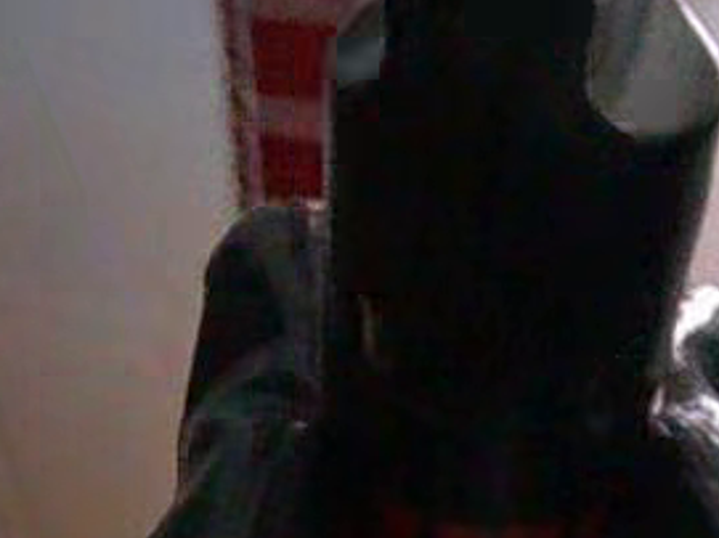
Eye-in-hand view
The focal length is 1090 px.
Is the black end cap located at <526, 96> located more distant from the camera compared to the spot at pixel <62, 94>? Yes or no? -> no
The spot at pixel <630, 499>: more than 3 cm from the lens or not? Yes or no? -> yes
